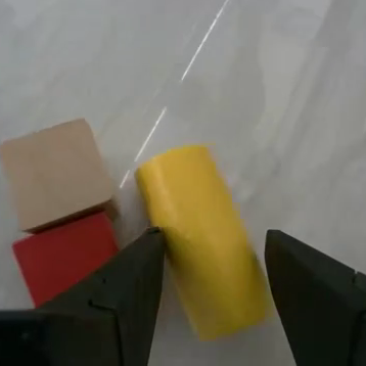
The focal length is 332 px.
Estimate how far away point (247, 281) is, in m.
0.103
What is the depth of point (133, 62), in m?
0.148
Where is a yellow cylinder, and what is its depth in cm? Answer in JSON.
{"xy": [199, 253], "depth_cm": 10.3}
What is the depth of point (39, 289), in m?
0.095
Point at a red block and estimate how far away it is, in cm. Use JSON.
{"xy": [65, 258], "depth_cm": 9.7}
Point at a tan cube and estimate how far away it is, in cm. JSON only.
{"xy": [55, 187], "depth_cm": 9.9}
